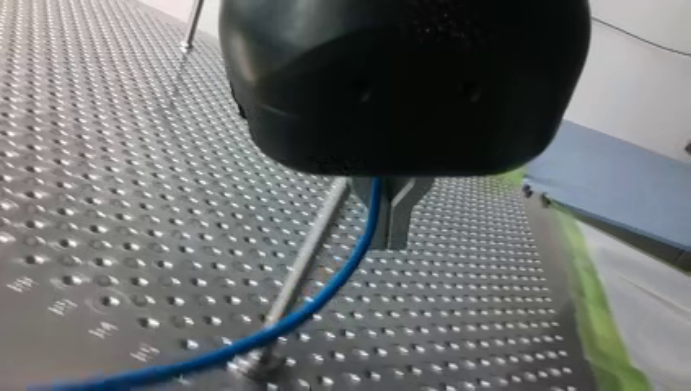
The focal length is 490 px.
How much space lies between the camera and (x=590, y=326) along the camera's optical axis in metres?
0.405

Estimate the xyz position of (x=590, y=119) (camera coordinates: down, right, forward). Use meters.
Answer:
(-0.239, 0.627, 1.301)

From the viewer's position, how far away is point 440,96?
0.262ft

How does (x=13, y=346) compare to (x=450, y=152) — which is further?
(x=13, y=346)

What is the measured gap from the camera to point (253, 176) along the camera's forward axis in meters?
0.394

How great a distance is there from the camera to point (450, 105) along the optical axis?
0.081 m

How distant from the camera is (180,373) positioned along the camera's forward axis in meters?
0.198

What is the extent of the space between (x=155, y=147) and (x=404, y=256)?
0.669 ft

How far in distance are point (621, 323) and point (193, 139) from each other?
0.410 metres

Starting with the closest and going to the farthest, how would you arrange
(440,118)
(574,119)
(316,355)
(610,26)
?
(440,118)
(316,355)
(610,26)
(574,119)

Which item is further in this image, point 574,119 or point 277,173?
point 574,119

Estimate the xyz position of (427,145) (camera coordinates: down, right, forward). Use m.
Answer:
(-0.011, 0.013, 0.086)

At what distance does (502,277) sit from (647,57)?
1.115 m

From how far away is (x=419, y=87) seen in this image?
79 millimetres

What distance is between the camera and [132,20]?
697 mm

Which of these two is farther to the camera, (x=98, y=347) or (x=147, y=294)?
(x=147, y=294)

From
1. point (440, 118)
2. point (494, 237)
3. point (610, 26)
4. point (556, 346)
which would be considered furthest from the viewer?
point (610, 26)

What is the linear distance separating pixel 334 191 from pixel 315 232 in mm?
19

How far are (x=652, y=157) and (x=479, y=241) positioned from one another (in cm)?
89.8

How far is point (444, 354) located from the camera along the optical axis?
0.934 feet

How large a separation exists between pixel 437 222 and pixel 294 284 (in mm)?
296

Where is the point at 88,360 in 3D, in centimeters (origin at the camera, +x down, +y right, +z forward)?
(5.6, -9.8, 18.6)

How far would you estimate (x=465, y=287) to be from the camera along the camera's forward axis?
1.224 feet
